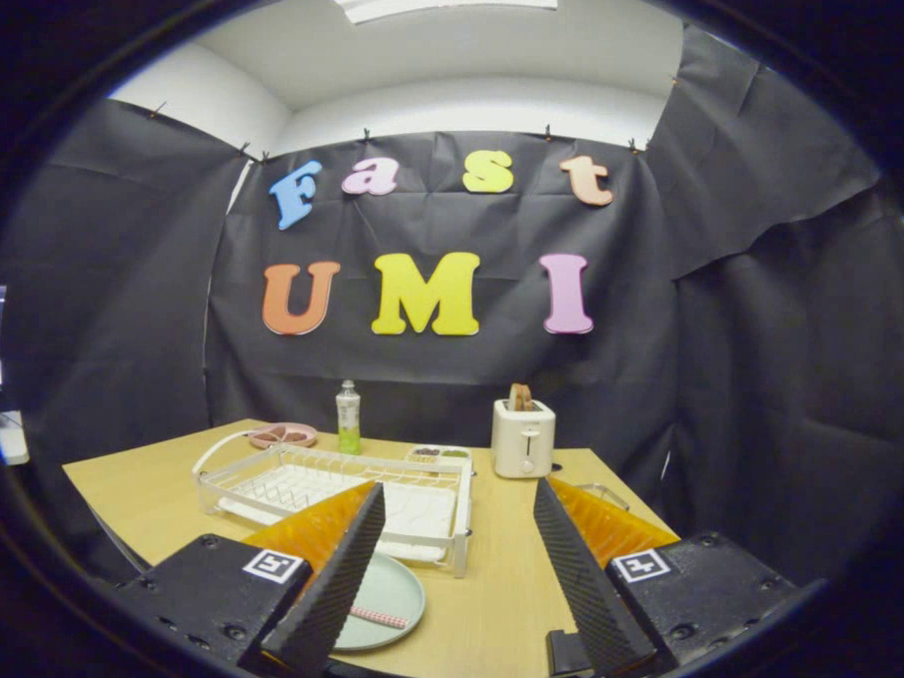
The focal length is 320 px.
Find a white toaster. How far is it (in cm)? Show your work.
Location: (524, 438)
Opposite edges: (491, 438), (553, 440)
Apparent size = √((553 - 491)² + (440 - 438)²) = 62 px
True size ≈ 13.2 cm
Distance from the camera = focal length × true size / apparent size = 320 × 13.2 / 62 = 68.1 cm
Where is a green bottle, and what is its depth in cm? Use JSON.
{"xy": [349, 416], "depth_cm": 74.9}
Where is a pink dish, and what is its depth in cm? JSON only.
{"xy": [282, 434], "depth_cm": 79.0}
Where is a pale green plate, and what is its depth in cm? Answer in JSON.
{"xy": [391, 591], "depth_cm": 24.4}
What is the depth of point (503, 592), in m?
0.261
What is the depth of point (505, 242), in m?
0.992
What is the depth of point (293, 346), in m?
1.003
